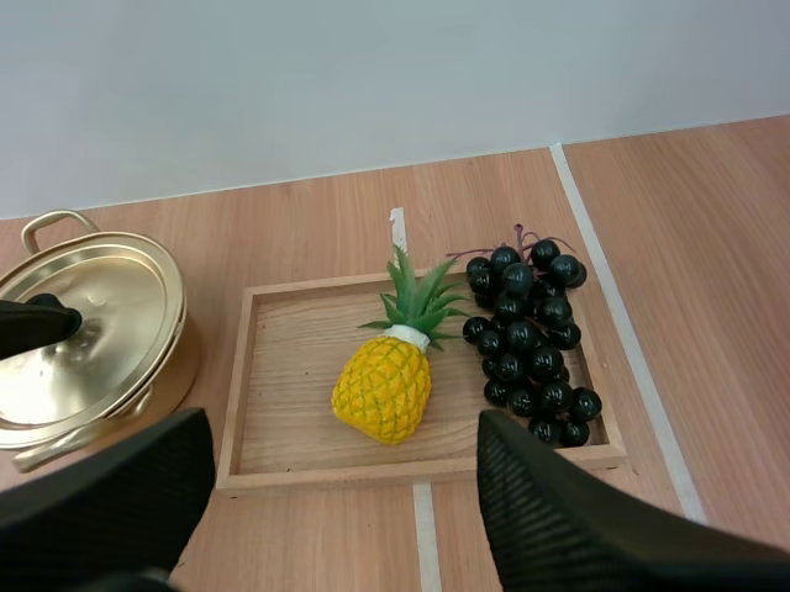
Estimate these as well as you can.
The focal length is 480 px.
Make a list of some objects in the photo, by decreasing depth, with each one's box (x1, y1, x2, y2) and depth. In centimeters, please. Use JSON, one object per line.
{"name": "wooden tray", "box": [217, 274, 626, 495], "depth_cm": 38.1}
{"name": "gold metal pot", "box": [0, 210, 200, 472], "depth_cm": 31.6}
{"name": "black grape bunch", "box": [448, 224, 601, 446], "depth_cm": 30.5}
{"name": "yellow toy pineapple", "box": [332, 247, 465, 444], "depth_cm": 29.0}

